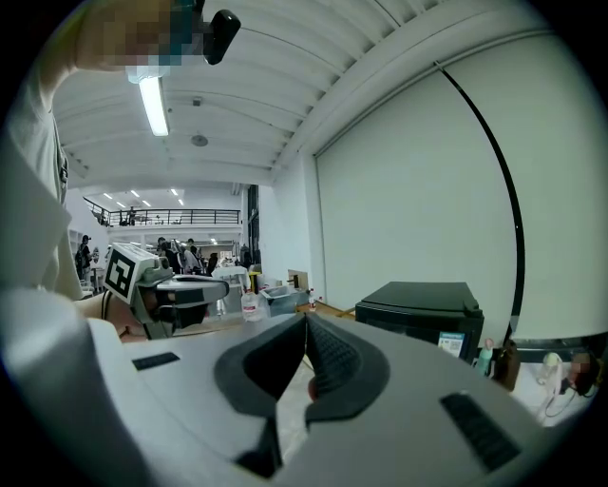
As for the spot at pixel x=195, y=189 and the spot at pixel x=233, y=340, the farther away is the spot at pixel x=195, y=189.
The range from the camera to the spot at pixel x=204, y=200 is 6.31m.
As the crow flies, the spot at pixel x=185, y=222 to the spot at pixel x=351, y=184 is 8.10m.
